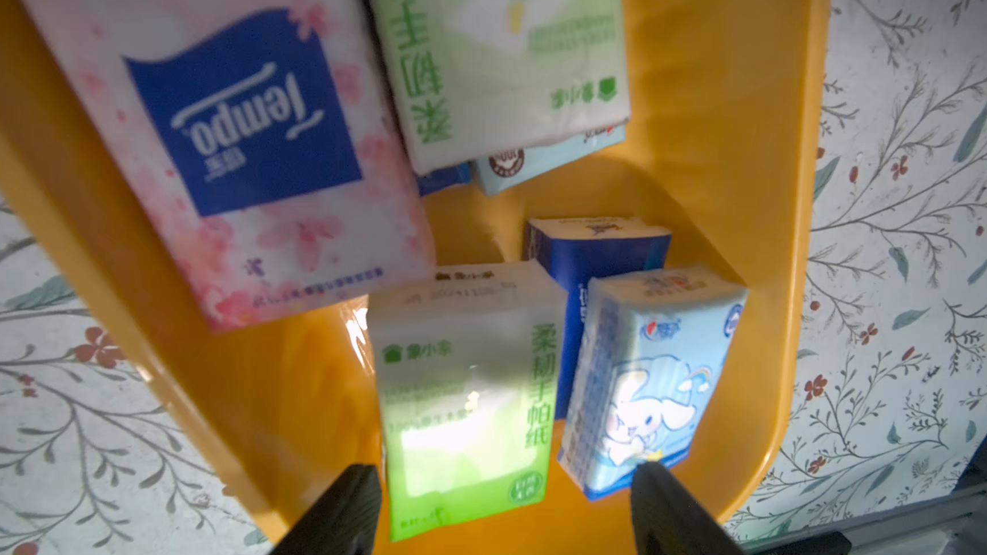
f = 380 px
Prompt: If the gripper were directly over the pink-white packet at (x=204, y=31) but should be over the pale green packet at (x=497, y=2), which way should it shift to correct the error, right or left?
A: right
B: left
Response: A: right

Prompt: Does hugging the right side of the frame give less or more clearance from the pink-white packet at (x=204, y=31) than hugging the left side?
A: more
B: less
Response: A: more

